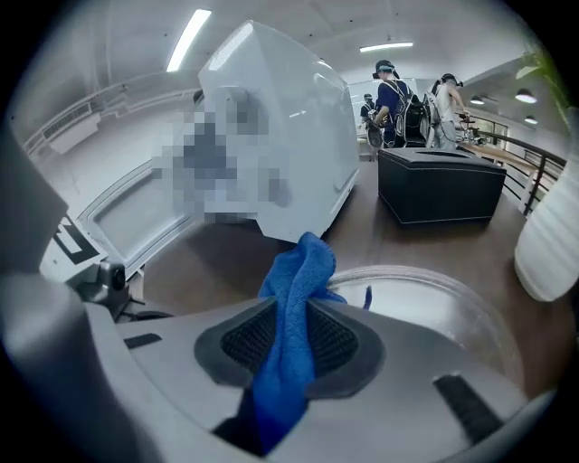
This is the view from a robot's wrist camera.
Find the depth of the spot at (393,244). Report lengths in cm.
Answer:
~15.4 cm
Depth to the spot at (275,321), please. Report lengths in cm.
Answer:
~9.8 cm
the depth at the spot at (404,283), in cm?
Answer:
~10.6 cm
